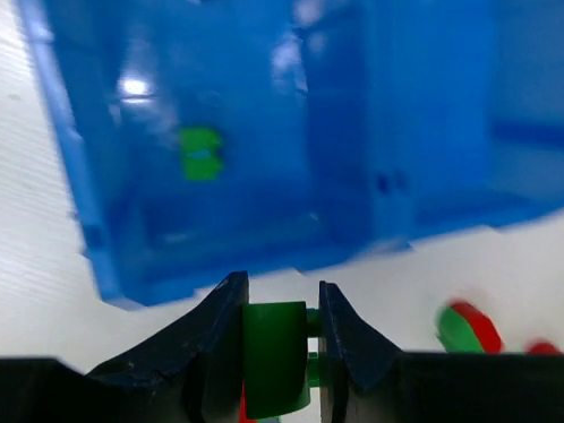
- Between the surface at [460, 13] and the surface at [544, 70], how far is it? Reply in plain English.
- Looks like 3.0 inches.
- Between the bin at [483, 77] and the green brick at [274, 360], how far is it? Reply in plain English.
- Looks like 12.0 inches.
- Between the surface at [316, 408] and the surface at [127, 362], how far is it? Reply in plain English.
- Looks like 13.9 inches.
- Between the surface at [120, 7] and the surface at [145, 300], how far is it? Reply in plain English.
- Looks like 7.0 inches.
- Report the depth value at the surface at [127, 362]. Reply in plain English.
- Close to 3.0 inches.
